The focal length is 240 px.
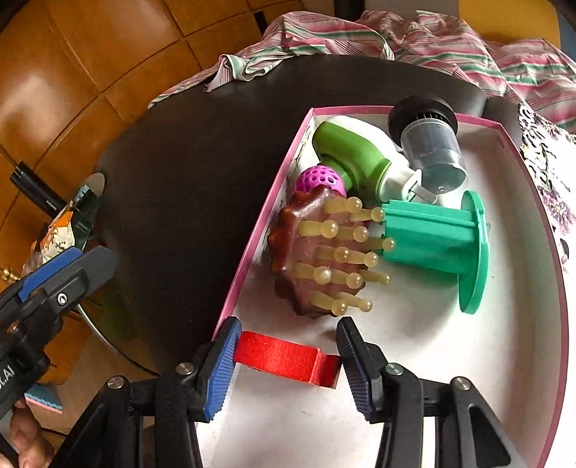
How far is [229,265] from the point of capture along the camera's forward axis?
17.9cm

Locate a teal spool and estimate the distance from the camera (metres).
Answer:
(431,242), 0.104 metres

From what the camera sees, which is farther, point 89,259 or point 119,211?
point 119,211

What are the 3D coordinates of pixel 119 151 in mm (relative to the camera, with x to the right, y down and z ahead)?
(-429, -225, 486)

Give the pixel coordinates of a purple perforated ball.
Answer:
(321, 179)

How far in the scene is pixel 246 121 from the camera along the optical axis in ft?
1.013

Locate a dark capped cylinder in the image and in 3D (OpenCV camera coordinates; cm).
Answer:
[431, 144], at (9.2, -6.0, 12.8)

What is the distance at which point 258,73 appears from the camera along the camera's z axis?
0.422m

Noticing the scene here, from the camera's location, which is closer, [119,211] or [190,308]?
[190,308]

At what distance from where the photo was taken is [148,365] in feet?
0.490

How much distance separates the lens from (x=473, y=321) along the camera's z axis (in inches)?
3.93

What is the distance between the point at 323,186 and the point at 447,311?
0.319 feet

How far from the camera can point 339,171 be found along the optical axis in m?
0.141

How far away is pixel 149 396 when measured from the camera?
59 millimetres

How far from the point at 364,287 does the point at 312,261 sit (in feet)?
0.161

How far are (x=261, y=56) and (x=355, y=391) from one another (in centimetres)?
59.2

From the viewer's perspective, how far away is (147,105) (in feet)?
2.354

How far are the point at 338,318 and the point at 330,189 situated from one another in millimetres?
70

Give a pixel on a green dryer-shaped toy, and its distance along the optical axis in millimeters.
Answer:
(349, 156), 135 millimeters

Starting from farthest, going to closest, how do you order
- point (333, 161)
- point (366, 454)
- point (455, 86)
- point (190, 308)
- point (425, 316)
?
point (455, 86) → point (190, 308) → point (333, 161) → point (425, 316) → point (366, 454)

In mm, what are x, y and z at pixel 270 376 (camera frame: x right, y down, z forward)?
(-10, 79, 118)
